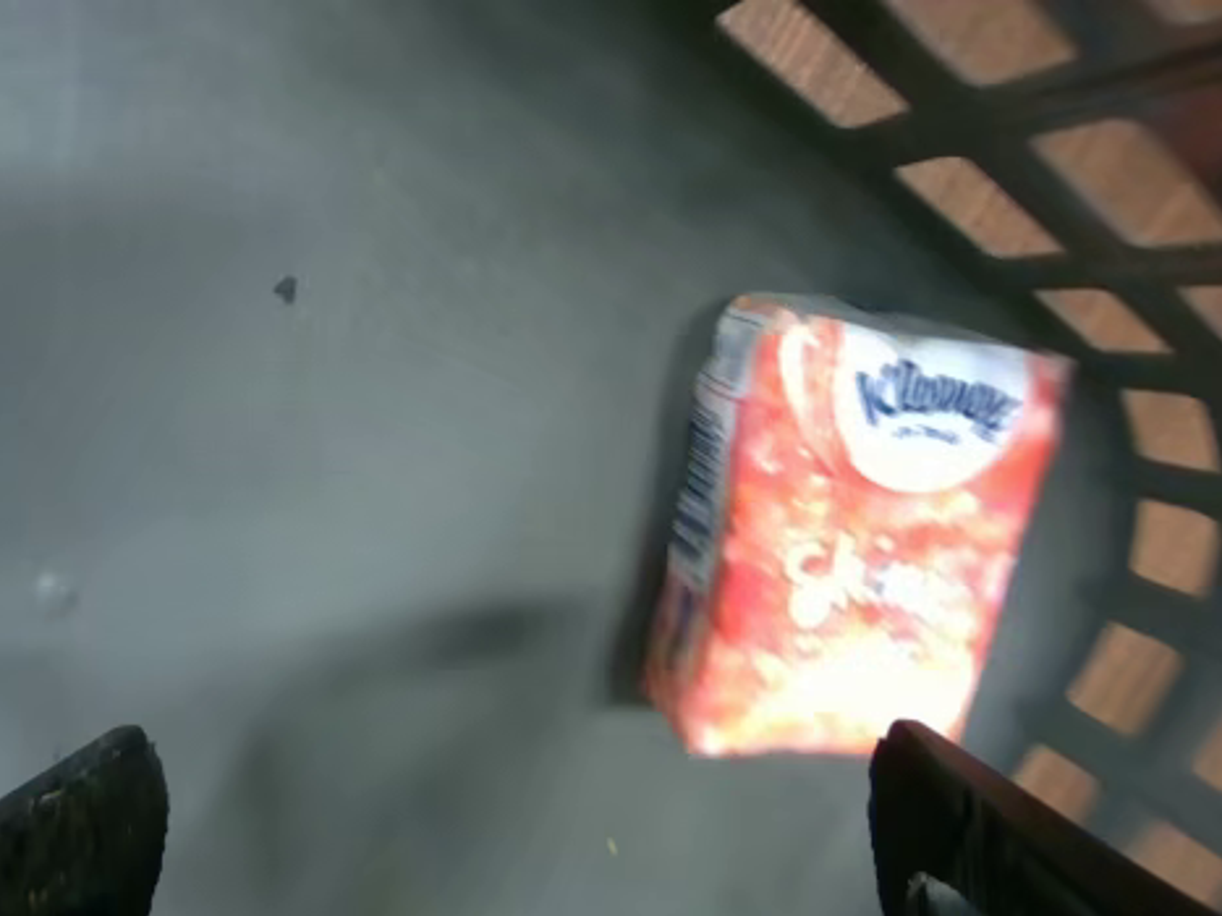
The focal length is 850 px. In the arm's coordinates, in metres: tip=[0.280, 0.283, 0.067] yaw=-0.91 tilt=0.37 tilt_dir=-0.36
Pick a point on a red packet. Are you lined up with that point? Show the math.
Red packet: pixel (872, 427)
Spot straight below the gripper: (422, 595)
Offset right in the picture: about 0.064 m
Offset up in the picture: about 0.030 m
Picture right, in the arm's axes = (cos(yaw), sin(yaw)) = (cos(-0.91), sin(-0.91)) = (0.614, -0.790)
Picture up, in the arm's axes = (-sin(yaw), cos(yaw)) = (0.790, 0.614)
Move = offset right * picture right + offset up * picture up = 0.064 * (0.614, -0.790) + 0.030 * (0.790, 0.614) = (0.063, -0.032) m
Goal = tip + move = (0.280, 0.283) + (0.063, -0.032) = (0.343, 0.251) m
Length of the move = sqrt(0.063^2 + (-0.032)^2) = 0.071 m
Lined up (within 0.02 m)? 0.071 >= 0.02, so no
